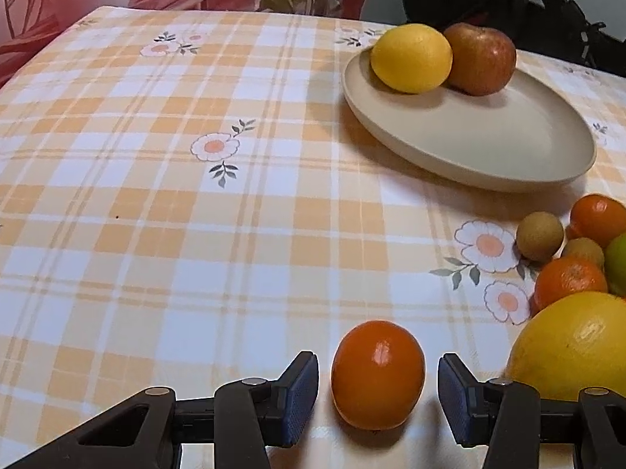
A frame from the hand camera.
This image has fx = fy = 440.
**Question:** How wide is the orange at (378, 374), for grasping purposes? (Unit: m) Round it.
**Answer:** 0.03

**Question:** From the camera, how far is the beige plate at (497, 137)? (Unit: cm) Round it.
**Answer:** 32

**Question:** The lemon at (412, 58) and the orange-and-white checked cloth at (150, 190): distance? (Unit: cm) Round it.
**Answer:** 20

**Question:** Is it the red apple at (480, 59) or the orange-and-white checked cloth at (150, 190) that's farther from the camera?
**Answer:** red apple

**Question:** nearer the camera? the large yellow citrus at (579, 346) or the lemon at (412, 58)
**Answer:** large yellow citrus

